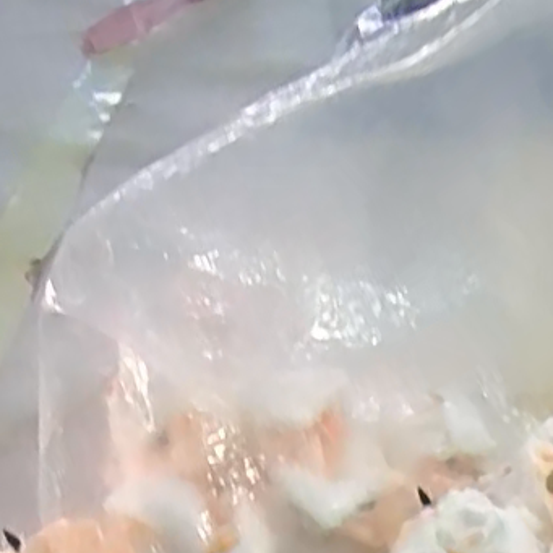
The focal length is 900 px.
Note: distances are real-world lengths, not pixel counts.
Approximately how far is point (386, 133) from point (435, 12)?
9.1 centimetres

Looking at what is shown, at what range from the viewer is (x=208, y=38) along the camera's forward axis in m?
0.755

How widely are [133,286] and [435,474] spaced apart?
0.502ft

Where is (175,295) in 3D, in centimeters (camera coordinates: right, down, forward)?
(-3.6, 0.7, 31.9)

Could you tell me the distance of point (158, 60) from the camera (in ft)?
2.382

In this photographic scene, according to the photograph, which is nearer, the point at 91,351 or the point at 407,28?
the point at 91,351

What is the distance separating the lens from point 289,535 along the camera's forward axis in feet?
1.173

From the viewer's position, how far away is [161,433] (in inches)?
13.06

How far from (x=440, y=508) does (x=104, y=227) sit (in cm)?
16.1

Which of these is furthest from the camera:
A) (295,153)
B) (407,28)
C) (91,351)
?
(295,153)

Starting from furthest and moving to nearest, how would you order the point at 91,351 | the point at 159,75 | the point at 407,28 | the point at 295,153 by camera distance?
the point at 159,75, the point at 295,153, the point at 407,28, the point at 91,351

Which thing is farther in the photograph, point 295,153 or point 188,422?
point 295,153

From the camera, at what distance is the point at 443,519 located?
13.03 inches

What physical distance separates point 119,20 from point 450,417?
0.479 metres

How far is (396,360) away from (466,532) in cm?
7.6

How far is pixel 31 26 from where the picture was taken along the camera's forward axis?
0.812 meters

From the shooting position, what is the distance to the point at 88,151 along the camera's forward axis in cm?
62.9

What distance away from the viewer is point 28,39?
32.25 inches

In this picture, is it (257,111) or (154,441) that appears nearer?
(154,441)

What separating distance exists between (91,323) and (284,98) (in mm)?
129

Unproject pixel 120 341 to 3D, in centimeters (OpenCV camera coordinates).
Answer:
(-5.6, 2.3, 32.6)

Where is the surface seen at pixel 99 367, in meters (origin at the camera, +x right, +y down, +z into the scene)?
(-0.064, 0.033, 0.326)

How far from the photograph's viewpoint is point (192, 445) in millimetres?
329
